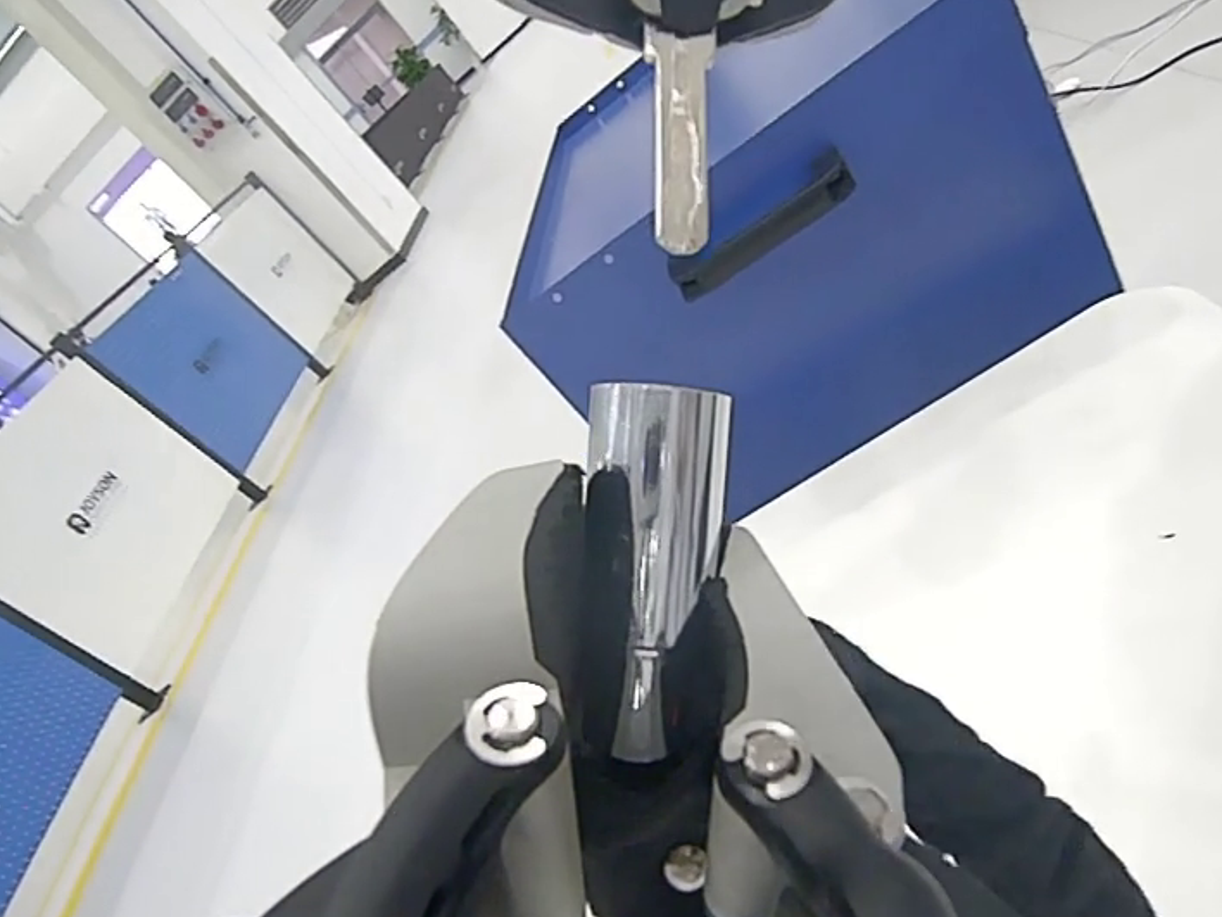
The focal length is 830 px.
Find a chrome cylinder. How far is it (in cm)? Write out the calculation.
Pixel: (663, 437)
Edges: (649, 761), (660, 386)
Size in the image = √((660 - 649)² + (761 - 386)²) = 375 px
Physical size ≈ 5.1 cm
Depth = focal length × physical size / size in the image = 830 × 5.1 / 375 = 11.3 cm
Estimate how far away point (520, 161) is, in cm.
578.1
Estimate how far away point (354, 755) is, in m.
2.046
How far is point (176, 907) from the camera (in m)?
2.115
